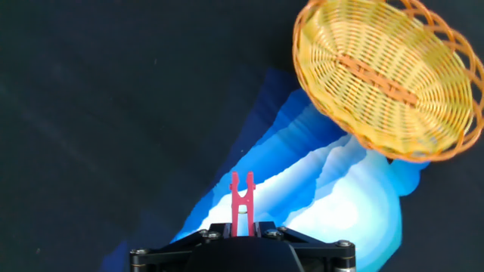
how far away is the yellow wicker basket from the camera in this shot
Depth: 37.0 centimetres.
